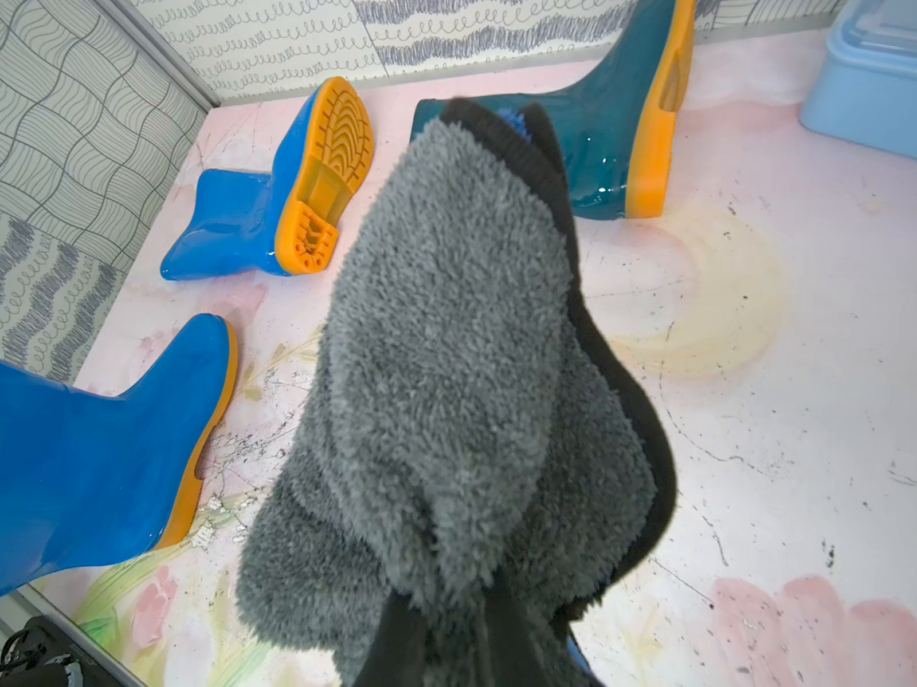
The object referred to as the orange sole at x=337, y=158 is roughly 0.230 meters long.
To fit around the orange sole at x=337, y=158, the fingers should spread 0.072 meters.
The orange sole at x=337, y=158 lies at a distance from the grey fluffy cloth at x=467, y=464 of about 0.464 meters.
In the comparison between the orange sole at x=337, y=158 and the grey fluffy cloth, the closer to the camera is the grey fluffy cloth.
